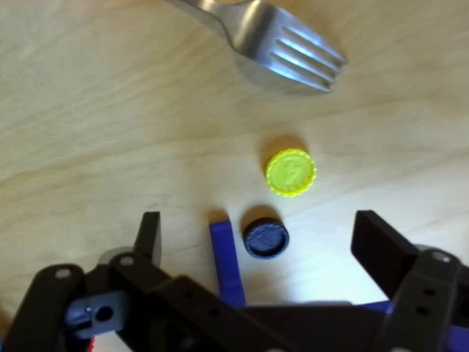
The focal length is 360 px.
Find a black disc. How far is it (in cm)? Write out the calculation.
Location: (266, 238)
Endpoints: (244, 245), (287, 231)
Size in the image = √((287 − 244)² + (245 − 231)²) = 45 px
Physical size ≈ 3.0 cm
Depth = focal length × physical size / size in the image = 360 × 3.0 / 45 = 24.0 cm
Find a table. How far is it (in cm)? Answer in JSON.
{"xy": [72, 122], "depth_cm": 21.1}
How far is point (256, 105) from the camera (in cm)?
21.2
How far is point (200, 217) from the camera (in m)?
0.24
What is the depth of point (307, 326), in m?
0.09
